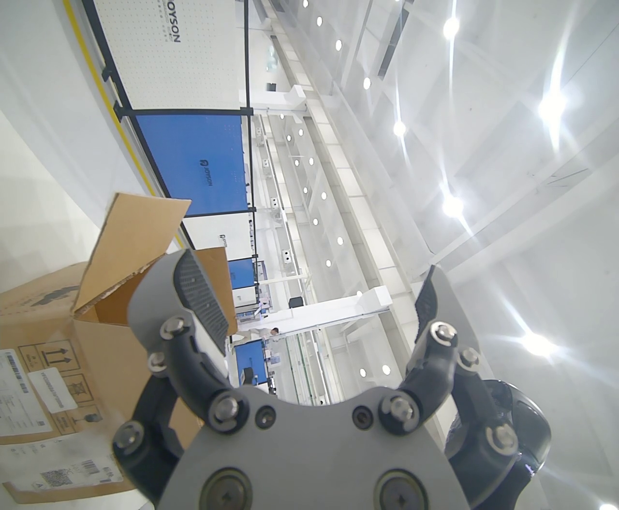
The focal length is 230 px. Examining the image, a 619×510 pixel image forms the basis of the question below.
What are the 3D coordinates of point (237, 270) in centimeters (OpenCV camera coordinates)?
(-158.5, 30.9, 465.4)

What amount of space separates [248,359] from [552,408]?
6.357 meters

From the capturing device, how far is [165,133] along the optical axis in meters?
2.171

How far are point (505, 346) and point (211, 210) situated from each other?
5279 millimetres

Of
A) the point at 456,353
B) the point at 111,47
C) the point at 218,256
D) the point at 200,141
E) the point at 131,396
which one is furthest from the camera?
the point at 200,141

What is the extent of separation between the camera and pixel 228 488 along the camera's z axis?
0.047 meters

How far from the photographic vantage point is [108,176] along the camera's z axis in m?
1.694

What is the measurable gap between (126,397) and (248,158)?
2.756 meters

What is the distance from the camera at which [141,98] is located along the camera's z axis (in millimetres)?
1886

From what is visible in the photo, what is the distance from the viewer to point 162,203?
30.2cm

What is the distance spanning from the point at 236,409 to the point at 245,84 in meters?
2.554

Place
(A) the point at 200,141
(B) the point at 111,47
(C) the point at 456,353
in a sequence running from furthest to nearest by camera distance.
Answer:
(A) the point at 200,141, (B) the point at 111,47, (C) the point at 456,353

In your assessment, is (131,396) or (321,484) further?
(131,396)

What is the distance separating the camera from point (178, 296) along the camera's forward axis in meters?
0.088

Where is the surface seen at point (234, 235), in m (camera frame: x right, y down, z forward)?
(-1.327, -0.319, 3.730)

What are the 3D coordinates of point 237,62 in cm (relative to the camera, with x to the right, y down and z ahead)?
(-65.8, -159.6, 182.8)

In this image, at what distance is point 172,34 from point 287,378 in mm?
7844

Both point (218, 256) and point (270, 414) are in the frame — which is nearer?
point (270, 414)

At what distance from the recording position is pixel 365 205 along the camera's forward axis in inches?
250.61

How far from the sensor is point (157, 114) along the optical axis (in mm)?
2016

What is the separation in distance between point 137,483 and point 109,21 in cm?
259.5

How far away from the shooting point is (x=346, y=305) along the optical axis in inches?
234.77
